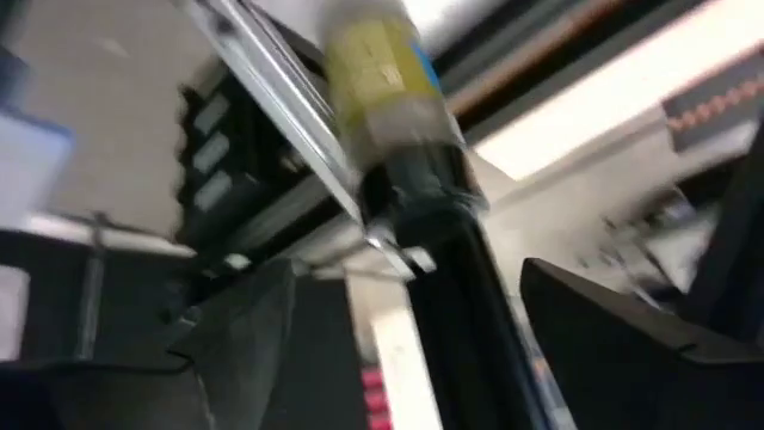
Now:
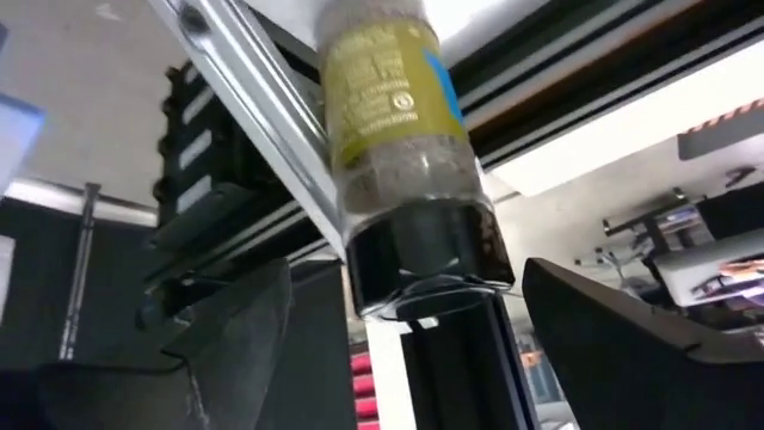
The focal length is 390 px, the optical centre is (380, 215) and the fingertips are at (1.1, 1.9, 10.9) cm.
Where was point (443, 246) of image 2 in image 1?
[426, 171]
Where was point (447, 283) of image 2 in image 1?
[430, 196]
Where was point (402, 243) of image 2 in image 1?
[393, 173]
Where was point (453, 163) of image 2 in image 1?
[432, 116]
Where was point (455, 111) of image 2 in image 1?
[433, 81]
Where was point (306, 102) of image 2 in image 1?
[317, 90]
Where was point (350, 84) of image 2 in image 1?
[349, 66]
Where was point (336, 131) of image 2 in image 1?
[341, 105]
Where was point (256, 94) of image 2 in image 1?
[277, 85]
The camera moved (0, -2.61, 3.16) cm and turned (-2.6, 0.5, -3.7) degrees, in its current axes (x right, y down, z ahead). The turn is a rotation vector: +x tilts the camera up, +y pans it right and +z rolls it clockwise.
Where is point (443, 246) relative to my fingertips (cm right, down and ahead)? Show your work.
Match in image 1: (426, 171)
Lens distortion: small
With the camera's turn undone = (426, 171) rotated by (2.6, -0.5, 3.7) degrees = (426, 156)
Parallax in y = 156 - 246 = -90 px
Pixels from centre = 156 - 215 = -59 px
Depth = (focal length × move down - pixels from centre × move ahead) / parallax = (390 × (-2.61) - (-59) × 3.16) / (-90) = (-1017.9 - (-186.44)) / (-90) = -831.46 / (-90) = 9.2 cm
Right of the camera = (x - centre x) × depth / focal length = (443 - 380) × 9.2 / 390 = 1.5 cm
Down from the camera = (y - centre y) × depth / focal length = (246 - 215) × 9.2 / 390 = 0.7 cm
From the fingertips = (right, down, depth) - fingertips = (1.5, 0.7, 9.2) - (1.1, 1.9, 10.9) = (0.4, -1.2, -1.7) cm
Between the fingers? maybe
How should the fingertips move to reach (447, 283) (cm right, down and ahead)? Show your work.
Match in image 1: (430, 196)
Lens distortion: small
With the camera's turn undone = (430, 196) rotated by (2.6, -0.5, 3.7) degrees = (428, 181)
Parallax in y = 181 - 283 = -102 px
Pixels from centre = 181 - 215 = -34 px
Depth = (focal length × move down - pixels from centre × move ahead) / parallax = (390 × (-2.61) - (-34) × 3.16) / (-102) = (-1017.9 - (-107.44)) / (-102) = -910.46 / (-102) = 8.9 cm
Right of the camera = (x - centre x) × depth / focal length = (447 - 380) × 8.9 / 390 = 1.5 cm
Down from the camera = (y - centre y) × depth / focal length = (283 - 215) × 8.9 / 390 = 1.6 cm
From the fingertips = (right, down, depth) - fingertips = (1.5, 1.6, 8.9) - (1.1, 1.9, 10.9) = (0.4, -0.3, -2.0) cm
Between the fingers? yes
